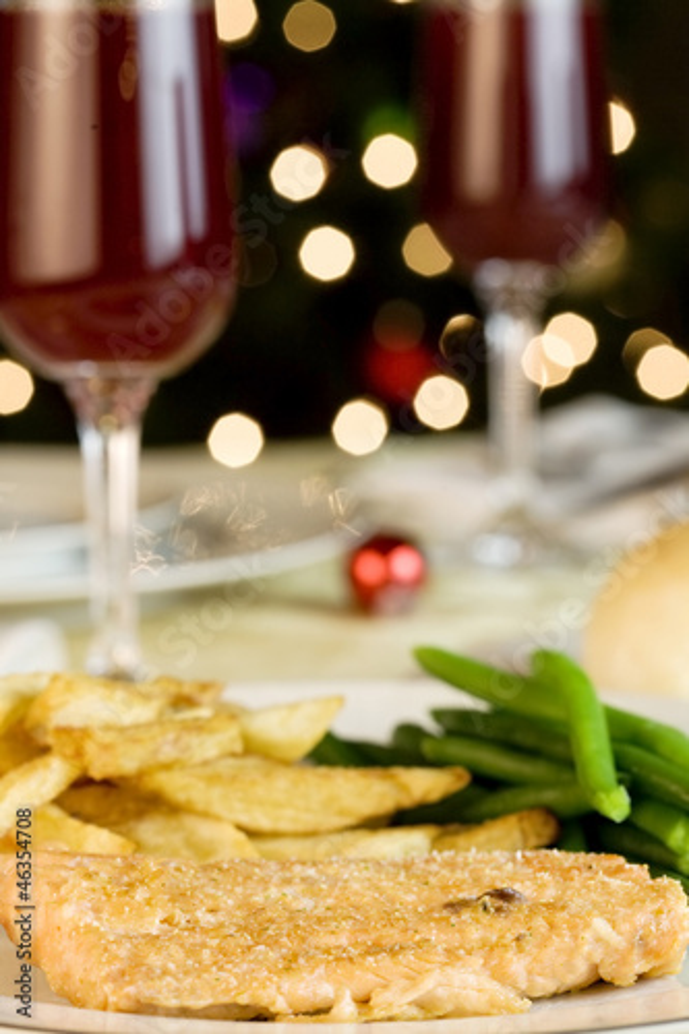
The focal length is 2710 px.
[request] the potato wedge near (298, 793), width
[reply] 0.5 inches.
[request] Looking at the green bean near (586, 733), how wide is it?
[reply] 0.3 inches.
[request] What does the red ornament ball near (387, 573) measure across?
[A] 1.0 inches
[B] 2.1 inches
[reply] A
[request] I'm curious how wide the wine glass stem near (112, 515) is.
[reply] 0.5 inches.
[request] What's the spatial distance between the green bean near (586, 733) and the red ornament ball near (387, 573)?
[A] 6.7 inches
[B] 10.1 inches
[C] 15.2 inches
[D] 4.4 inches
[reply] B
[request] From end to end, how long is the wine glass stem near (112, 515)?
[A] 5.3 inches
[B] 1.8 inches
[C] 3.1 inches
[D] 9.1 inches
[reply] C
